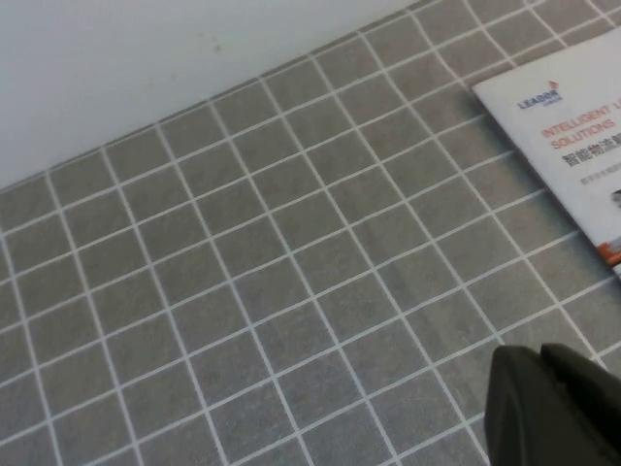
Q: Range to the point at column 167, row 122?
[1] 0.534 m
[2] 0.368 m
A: [1]
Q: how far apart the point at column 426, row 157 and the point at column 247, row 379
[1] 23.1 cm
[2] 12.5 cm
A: [1]
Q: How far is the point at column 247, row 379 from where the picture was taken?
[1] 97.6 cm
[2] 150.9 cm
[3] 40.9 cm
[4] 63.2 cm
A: [3]
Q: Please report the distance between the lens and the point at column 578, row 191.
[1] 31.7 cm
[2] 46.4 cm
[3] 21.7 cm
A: [2]
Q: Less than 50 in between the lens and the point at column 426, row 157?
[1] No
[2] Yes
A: [2]
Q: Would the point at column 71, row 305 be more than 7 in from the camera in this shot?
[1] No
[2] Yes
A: [2]
